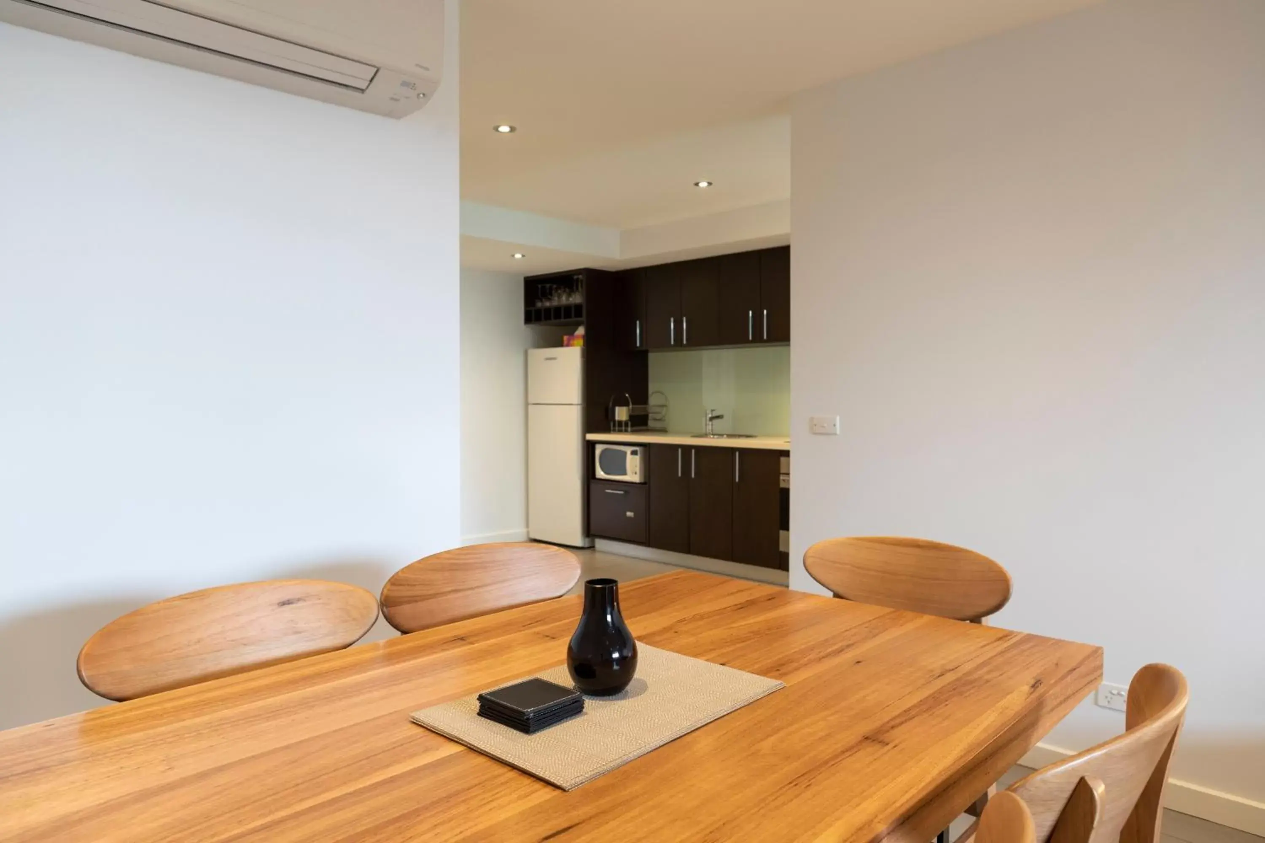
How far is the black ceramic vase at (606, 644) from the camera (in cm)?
117.2
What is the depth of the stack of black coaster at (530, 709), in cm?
109.7
